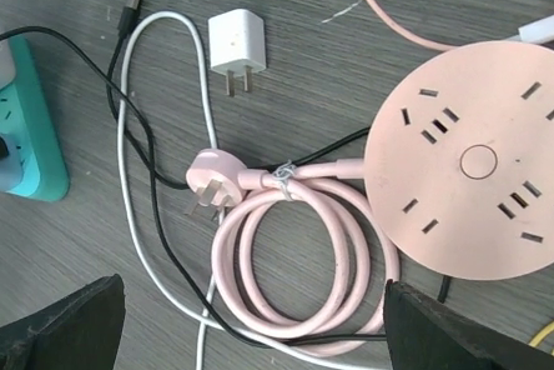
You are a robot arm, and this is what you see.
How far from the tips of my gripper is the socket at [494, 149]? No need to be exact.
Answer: about 12 centimeters
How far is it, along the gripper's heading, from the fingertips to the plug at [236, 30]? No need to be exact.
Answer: about 18 centimeters
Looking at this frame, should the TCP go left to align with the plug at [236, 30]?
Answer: yes
